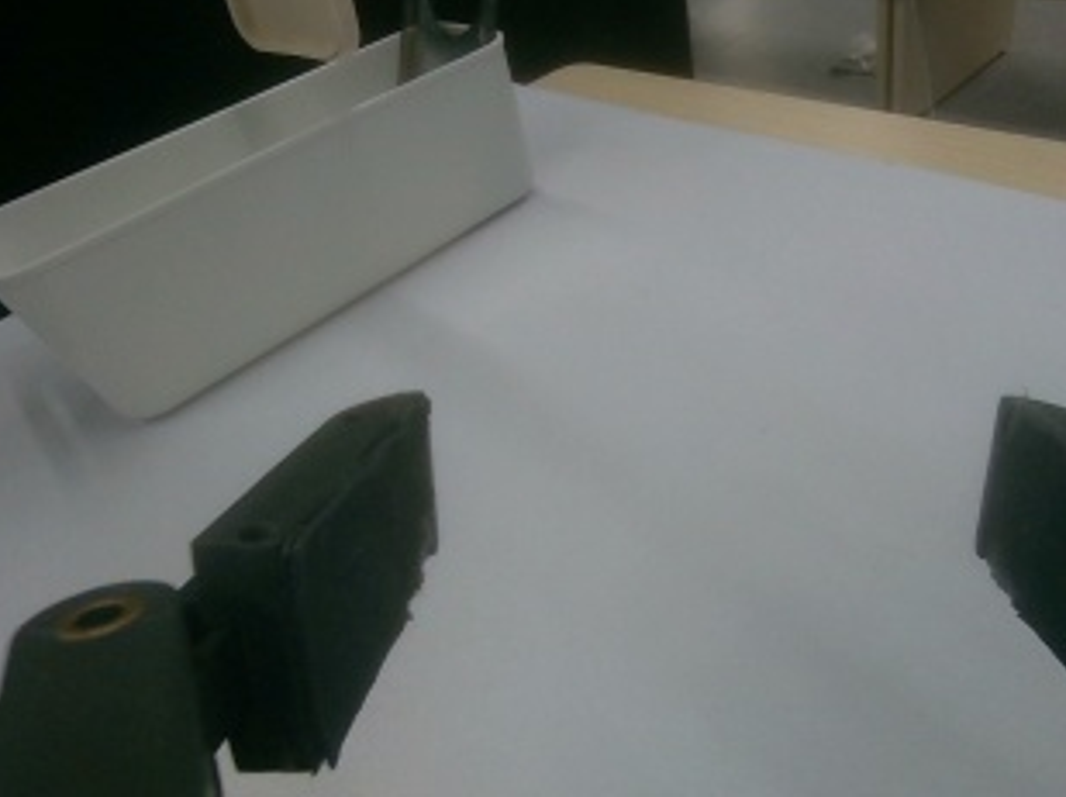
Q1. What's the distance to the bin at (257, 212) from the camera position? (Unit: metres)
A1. I'd estimate 0.357 m.

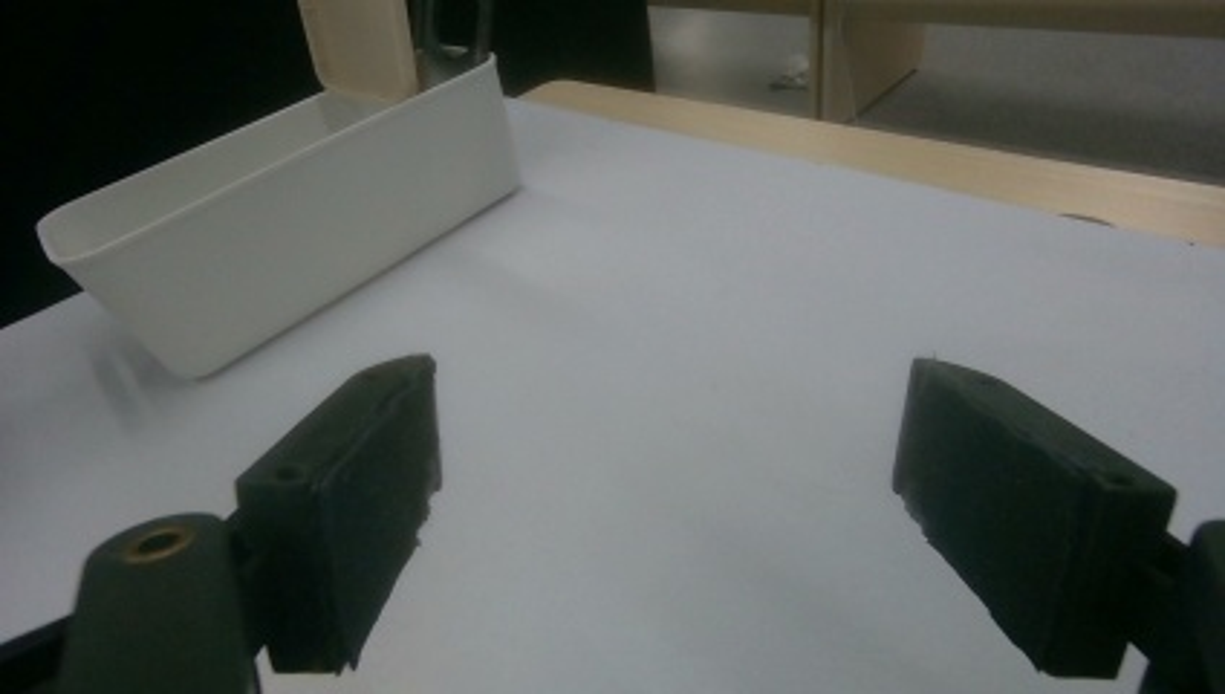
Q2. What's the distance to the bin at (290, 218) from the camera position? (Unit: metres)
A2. I'd estimate 0.360 m.

